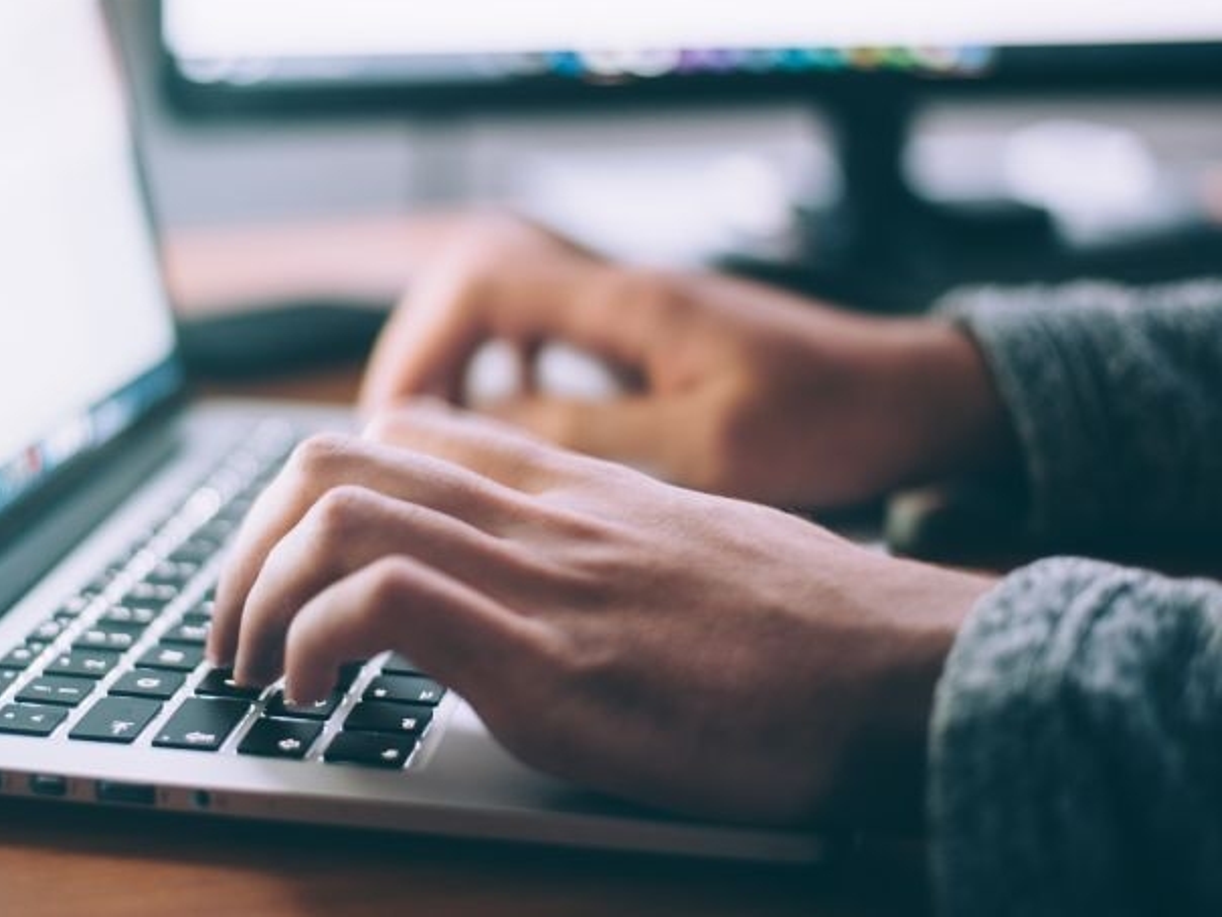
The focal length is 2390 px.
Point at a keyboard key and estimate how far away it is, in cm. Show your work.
Location: (201, 723)
Edges: (154, 741), (247, 707)
Size in pixels = √((247 - 154)² + (741 - 707)²) = 99 px
Actual size ≈ 2.6 cm
Distance from the camera = focal length × actual size / size in pixels = 2390 × 2.6 / 99 = 62.8 cm
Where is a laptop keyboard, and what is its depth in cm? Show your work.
Location: (168, 671)
Edges: (11, 650), (444, 687)
Size in pixels = √((444 - 11)² + (687 - 650)²) = 435 px
Actual size ≈ 11.6 cm
Distance from the camera = focal length × actual size / size in pixels = 2390 × 11.6 / 435 = 63.7 cm
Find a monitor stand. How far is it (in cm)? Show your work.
Location: (897, 217)
Edges: (804, 213), (1059, 249)
Size in pixels = √((1059 - 804)² + (249 - 213)²) = 258 px
Actual size ≈ 11.6 cm
Distance from the camera = focal length × actual size / size in pixels = 2390 × 11.6 / 258 = 107.5 cm
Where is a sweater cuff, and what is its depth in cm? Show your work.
Location: (1055, 397)
Edges: (1022, 290), (1095, 535)
Size in pixels = √((1095 - 1022)² + (535 - 290)²) = 256 px
Actual size ≈ 8.3 cm
Distance from the camera = focal length × actual size / size in pixels = 2390 × 8.3 / 256 = 77.5 cm
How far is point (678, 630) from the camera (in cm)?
59.6
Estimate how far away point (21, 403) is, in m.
0.762
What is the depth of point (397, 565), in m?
0.588
